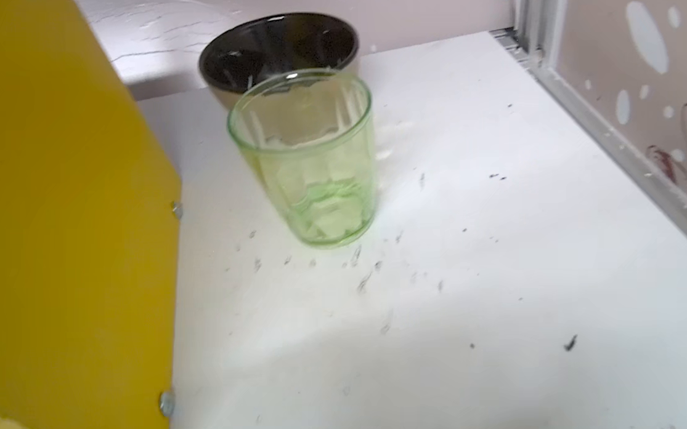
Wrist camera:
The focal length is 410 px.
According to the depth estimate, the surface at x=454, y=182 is 28 centimeters from the camera.
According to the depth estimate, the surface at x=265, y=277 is 26 centimeters from the camera.
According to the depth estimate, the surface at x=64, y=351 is 16 centimeters from the camera.
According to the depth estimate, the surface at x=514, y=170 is 28 centimeters from the camera.
